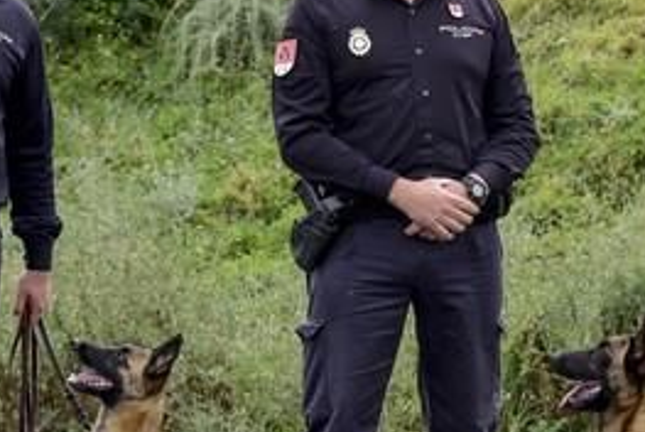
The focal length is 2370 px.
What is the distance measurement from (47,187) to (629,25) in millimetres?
10332

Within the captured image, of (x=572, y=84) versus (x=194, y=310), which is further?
(x=572, y=84)

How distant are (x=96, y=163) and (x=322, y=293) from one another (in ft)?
34.0

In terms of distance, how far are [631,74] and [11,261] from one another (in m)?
5.33

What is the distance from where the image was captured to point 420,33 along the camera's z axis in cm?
669

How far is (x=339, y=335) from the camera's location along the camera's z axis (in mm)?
6652

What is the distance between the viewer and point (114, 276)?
1247 centimetres

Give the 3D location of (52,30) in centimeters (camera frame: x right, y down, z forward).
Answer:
(-212, -146, 1892)

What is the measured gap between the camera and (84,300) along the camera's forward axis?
12356 mm

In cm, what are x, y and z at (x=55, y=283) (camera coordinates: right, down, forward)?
(-139, 35, 1246)

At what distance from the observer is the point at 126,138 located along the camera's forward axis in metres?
17.7

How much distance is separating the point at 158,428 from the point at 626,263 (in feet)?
18.8

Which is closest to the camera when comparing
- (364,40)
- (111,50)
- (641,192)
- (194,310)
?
(364,40)

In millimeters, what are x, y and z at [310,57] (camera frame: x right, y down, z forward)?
(-34, -442, 6652)

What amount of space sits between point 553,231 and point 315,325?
27.3ft

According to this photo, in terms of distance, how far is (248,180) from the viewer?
54.8ft

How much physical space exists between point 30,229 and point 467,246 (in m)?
1.36

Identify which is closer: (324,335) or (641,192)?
(324,335)

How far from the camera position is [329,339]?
6669mm

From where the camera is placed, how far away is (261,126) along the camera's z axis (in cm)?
1734

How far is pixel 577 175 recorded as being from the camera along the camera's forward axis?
51.7ft

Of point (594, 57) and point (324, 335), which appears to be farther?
point (594, 57)

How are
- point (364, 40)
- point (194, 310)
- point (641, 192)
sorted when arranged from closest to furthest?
1. point (364, 40)
2. point (194, 310)
3. point (641, 192)
